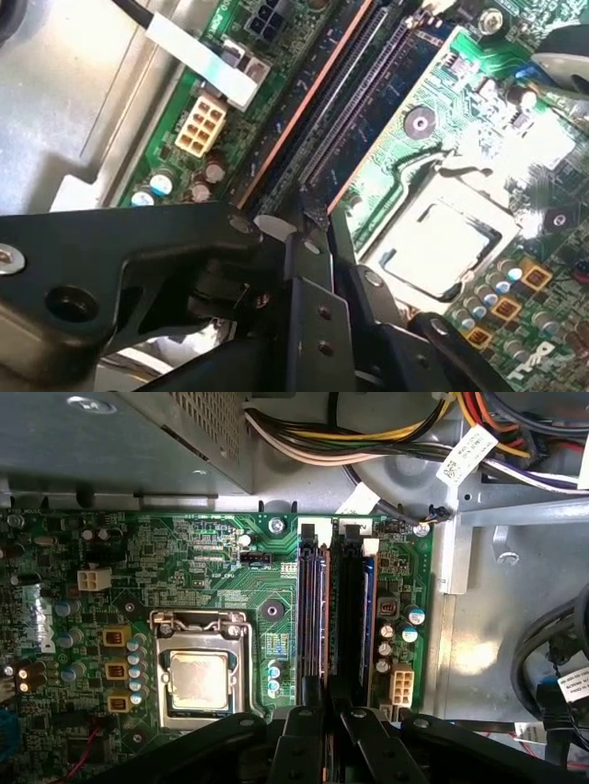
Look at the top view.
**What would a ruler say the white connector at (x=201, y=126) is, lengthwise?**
Around 2.0 centimeters.

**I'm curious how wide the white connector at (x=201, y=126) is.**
Around 1.1 centimeters.

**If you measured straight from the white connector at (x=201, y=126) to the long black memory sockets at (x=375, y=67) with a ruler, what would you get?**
Around 6.0 centimeters.

